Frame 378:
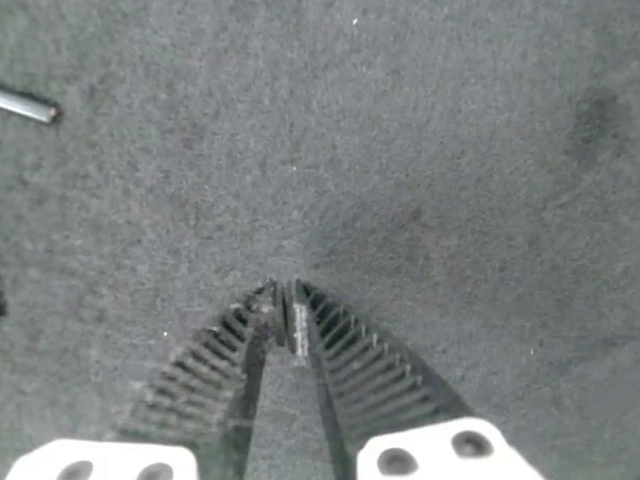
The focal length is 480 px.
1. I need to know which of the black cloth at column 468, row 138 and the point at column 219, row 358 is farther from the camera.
I think the black cloth at column 468, row 138.
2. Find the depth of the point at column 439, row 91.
Around 12.5 cm.
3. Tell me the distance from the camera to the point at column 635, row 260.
14.0 cm, roughly.
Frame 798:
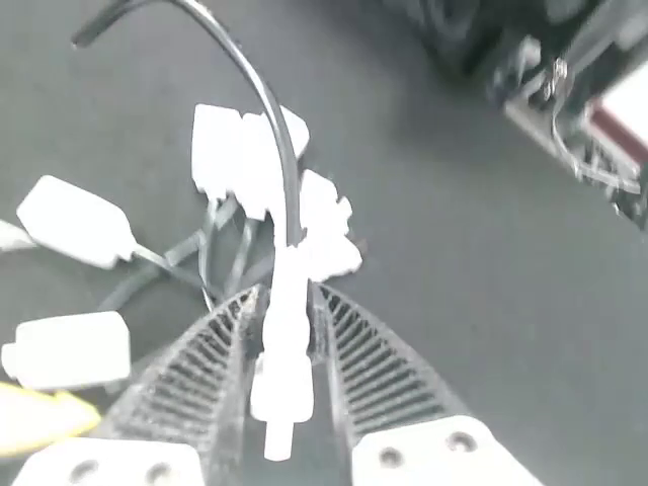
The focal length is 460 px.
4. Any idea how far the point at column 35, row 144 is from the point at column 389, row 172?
I'd say 24.8 cm.
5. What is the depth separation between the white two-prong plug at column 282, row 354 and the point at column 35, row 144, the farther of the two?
Around 18.0 cm, I think.
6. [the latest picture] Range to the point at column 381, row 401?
It's 8.9 cm away.
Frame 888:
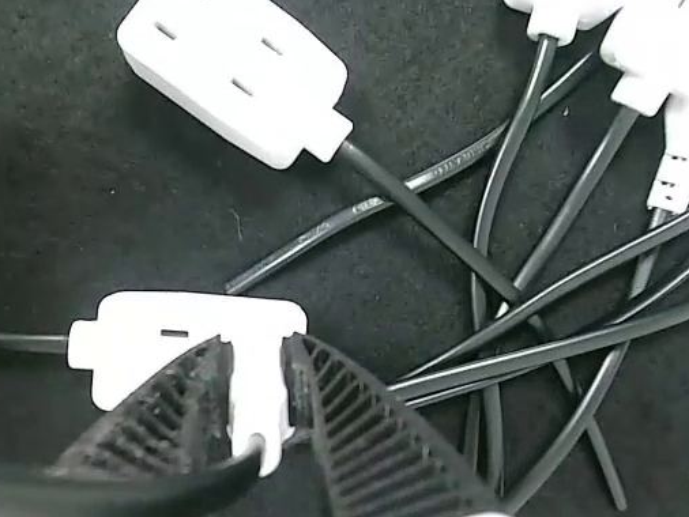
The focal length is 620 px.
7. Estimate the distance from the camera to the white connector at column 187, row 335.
The depth is 14.4 cm.
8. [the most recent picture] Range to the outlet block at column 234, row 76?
14.4 cm or so.
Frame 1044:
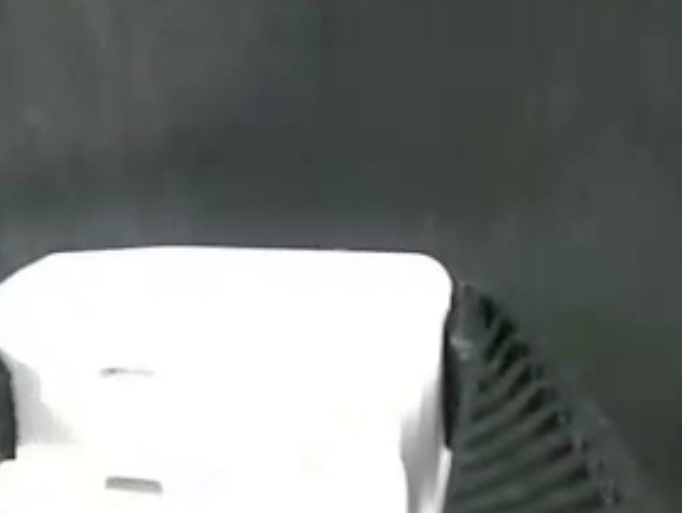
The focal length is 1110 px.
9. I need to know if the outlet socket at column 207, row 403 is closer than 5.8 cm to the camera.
No
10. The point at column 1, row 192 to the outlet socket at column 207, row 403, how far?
I'd say 6.4 cm.
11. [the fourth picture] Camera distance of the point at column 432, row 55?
Approximately 17.3 cm.
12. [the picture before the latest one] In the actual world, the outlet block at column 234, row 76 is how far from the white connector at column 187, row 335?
It's about 6.2 cm.
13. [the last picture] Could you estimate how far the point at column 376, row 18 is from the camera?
Close to 17.0 cm.
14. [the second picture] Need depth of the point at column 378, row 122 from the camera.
Approximately 38.4 cm.
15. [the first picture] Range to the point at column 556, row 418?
About 15.7 cm.
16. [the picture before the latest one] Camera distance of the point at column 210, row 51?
14.4 cm or so.
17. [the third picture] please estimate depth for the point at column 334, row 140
I'd estimate 15.3 cm.
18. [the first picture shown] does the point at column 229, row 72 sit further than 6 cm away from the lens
Yes
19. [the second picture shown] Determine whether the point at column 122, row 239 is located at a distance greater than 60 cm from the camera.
No
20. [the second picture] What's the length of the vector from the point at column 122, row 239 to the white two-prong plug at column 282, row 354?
Best guess: 18.4 cm.
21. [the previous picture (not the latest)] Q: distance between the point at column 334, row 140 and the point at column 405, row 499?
About 9.1 cm, straight-line.
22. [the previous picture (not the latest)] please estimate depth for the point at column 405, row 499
Looks like 8.7 cm.
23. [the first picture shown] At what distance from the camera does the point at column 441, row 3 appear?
The point at column 441, row 3 sits about 11.9 cm away.
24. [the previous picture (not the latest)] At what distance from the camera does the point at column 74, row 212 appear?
Around 15.9 cm.
